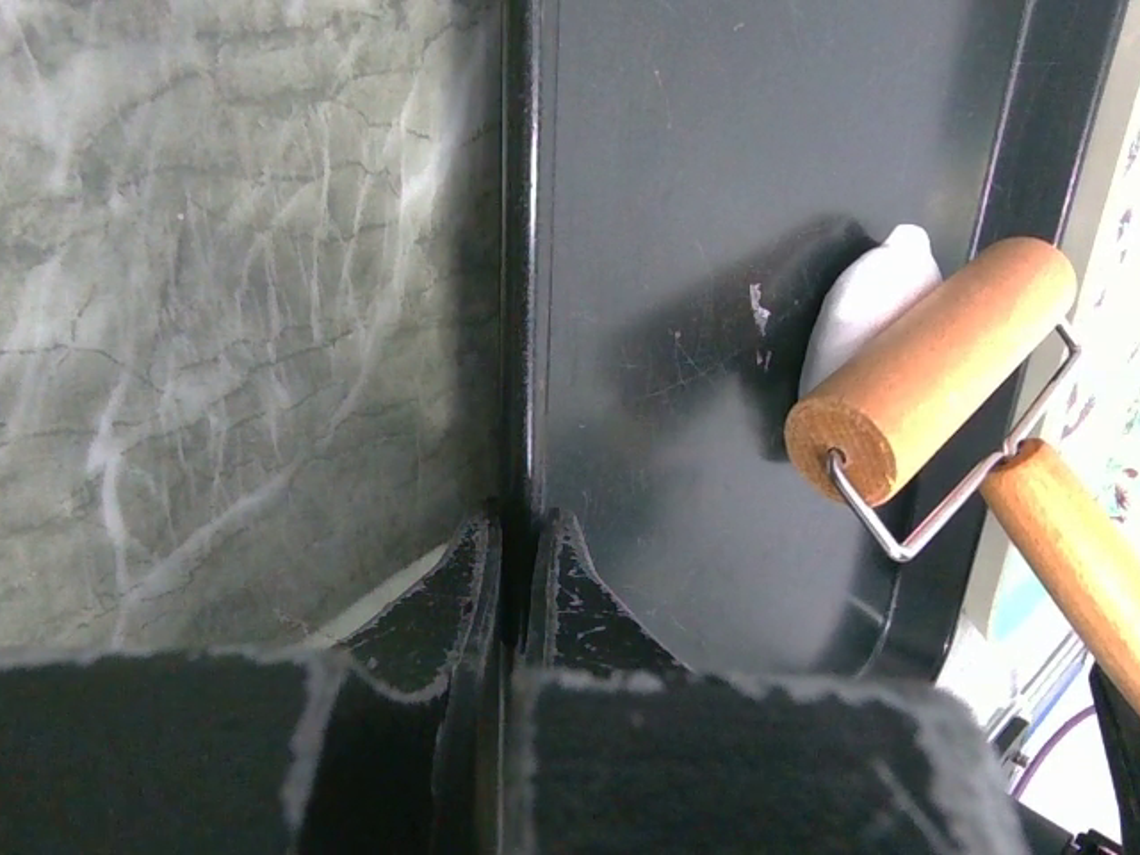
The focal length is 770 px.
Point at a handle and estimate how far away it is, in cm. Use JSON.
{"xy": [1112, 601], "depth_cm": 20.0}
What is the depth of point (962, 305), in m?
0.20
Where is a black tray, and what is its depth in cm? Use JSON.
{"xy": [740, 132], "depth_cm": 17.2}
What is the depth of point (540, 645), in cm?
8.2
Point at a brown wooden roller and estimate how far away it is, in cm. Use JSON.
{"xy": [882, 414], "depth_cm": 18.1}
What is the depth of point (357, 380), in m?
0.13
